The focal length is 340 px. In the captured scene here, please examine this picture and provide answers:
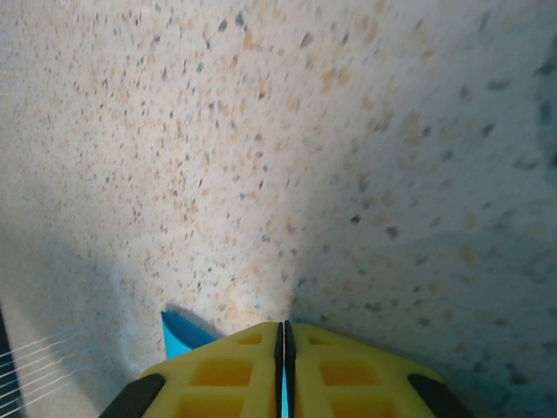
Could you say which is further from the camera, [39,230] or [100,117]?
[39,230]

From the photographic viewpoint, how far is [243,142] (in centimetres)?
9.3

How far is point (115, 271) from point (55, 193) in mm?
90

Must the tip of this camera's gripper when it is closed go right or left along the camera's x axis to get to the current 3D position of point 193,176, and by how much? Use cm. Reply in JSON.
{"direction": "left", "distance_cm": 3.0}

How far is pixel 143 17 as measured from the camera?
115 millimetres

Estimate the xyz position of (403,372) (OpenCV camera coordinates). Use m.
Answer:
(0.023, 0.030, 0.063)

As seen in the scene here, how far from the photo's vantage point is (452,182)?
0.06m

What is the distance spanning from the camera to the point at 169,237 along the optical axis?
131 millimetres

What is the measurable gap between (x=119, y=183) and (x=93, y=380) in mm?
178

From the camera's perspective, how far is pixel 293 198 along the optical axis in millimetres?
85

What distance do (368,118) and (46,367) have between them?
44.4cm

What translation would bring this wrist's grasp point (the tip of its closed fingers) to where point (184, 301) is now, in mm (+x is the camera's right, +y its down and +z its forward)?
(-39, 0, 40)

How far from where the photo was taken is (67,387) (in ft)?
1.02

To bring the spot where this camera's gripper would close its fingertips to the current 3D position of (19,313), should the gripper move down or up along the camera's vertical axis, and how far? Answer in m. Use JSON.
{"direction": "down", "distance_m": 0.091}

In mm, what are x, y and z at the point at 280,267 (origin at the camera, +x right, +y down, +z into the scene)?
(0, 15, 93)

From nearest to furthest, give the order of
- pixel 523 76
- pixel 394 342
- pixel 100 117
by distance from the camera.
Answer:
pixel 523 76, pixel 394 342, pixel 100 117

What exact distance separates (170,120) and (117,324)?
0.13 meters

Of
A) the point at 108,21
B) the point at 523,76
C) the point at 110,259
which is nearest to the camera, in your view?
the point at 523,76

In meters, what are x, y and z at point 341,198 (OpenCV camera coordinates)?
(0.014, -0.003, 0.076)

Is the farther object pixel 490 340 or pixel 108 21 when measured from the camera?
pixel 108 21

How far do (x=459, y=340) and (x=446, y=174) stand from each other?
0.03 m

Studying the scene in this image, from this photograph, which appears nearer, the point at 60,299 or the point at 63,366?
the point at 60,299

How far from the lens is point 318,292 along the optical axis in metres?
0.09

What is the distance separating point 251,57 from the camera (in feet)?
0.28

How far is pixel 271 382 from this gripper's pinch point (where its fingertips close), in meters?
0.03

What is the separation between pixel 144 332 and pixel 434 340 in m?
0.14

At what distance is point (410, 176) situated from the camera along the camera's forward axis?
65 millimetres
